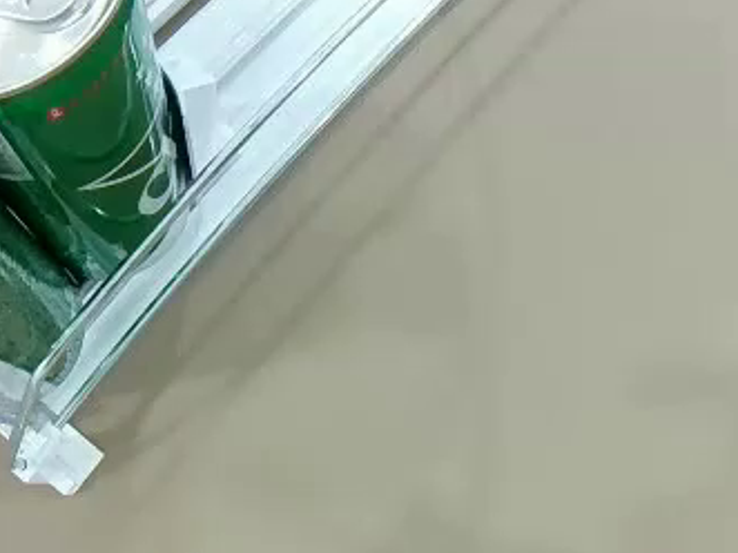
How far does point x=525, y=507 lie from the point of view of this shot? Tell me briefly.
Its depth is about 260 mm.
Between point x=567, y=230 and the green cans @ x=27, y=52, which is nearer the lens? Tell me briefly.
Going with the green cans @ x=27, y=52.
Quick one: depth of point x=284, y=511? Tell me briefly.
Looks like 251 mm.
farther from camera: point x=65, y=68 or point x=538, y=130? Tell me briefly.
That would be point x=538, y=130.
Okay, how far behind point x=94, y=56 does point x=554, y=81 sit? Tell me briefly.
By about 159 mm.
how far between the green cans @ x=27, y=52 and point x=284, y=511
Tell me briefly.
The distance is about 169 mm.
